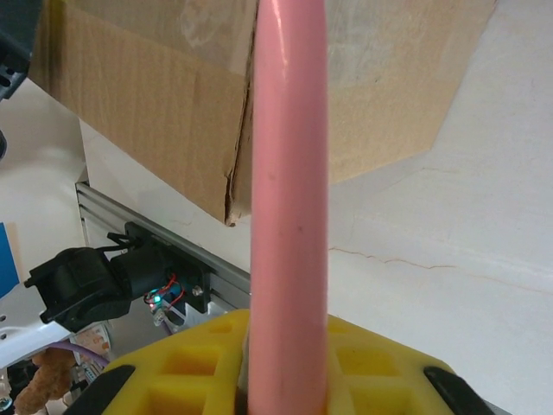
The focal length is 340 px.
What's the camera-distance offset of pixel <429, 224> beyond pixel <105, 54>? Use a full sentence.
Pixel <429, 224> sits deeper in the scene than pixel <105, 54>, by 101 mm.

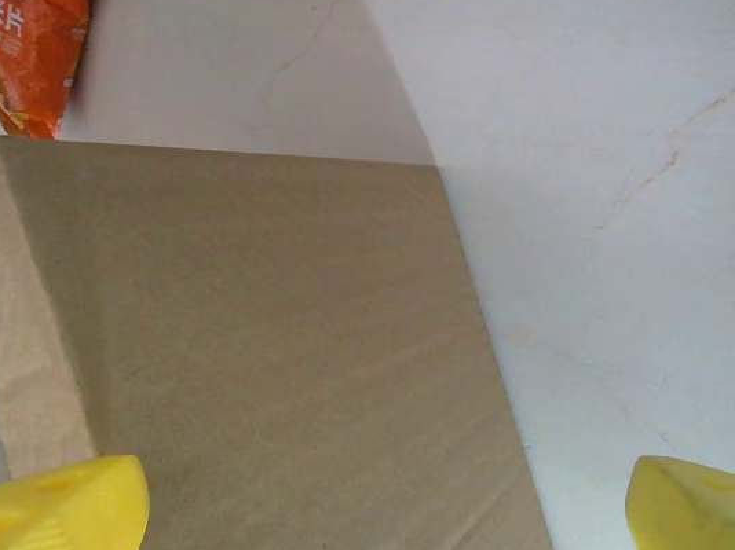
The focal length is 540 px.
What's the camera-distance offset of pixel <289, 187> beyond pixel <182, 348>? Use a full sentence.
Pixel <289, 187> sits deeper in the scene than pixel <182, 348>, by 41 mm.

